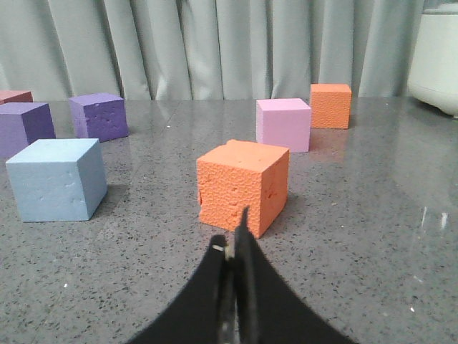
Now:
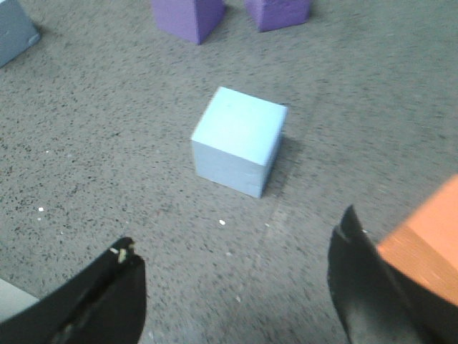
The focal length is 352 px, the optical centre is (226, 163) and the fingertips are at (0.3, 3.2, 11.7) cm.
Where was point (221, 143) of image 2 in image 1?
[36, 159]
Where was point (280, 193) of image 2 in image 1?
[110, 213]
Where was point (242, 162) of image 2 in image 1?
[58, 169]
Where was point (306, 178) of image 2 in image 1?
[135, 200]
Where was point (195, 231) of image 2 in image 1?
[16, 255]
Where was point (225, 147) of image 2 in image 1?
[39, 160]
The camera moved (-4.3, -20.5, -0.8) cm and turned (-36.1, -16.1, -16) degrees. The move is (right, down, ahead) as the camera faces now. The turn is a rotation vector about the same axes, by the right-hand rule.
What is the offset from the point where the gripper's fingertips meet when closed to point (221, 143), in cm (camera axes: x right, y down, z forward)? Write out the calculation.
In image 1: (36, 159)
Lens distortion: small
Corrected for the turn = (36, 159) rotated by (36.1, 16.1, 16) degrees = (161, -135)
Shift in y = -135 - 143 = -278 px
Pixels from centre = -135 - 163 = -298 px
Depth = (focal length * move down - pixels from centre * move ahead) / shift = (352 * (-20.5) - (-298) * (-0.8)) / (-278) = (-7216 - 238.4) / (-278) = -7454.4 / (-278) = 26.8 cm
Right of the camera = (x - centre x) * depth / focal length = (221 - 226) * 26.8 / 352 = -0.4 cm
Down from the camera = (y - centre y) * depth / focal length = (143 - 163) * 26.8 / 352 = -1.5 cm
From the fingertips = (right, down, depth) - fingertips = (-0.4, -1.5, 26.8) - (0.3, 3.2, 11.7) = (-0.7, -4.7, 15.1) cm
Between the fingers? no
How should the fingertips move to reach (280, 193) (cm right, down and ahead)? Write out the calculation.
In image 1: (110, 213)
Lens distortion: small
Corrected for the turn = (110, 213) rotated by (36.1, 16.1, 16) degrees = (230, -44)
Shift in y = -44 - 193 = -237 px
Pixels from centre = -44 - 163 = -207 px
Depth = (focal length * move down - pixels from centre * move ahead) / shift = (352 * (-20.5) - (-207) * (-0.8)) / (-237) = (-7216 - 165.6) / (-237) = -7381.6 / (-237) = 31.1 cm
Right of the camera = (x - centre x) * depth / focal length = (280 - 226) * 31.1 / 352 = 4.8 cm
Down from the camera = (y - centre y) * depth / focal length = (193 - 163) * 31.1 / 352 = 2.7 cm
From the fingertips = (right, down, depth) - fingertips = (4.8, 2.7, 31.1) - (0.3, 3.2, 11.7) = (4.5, -0.5, 19.4) cm
Between the fingers? no
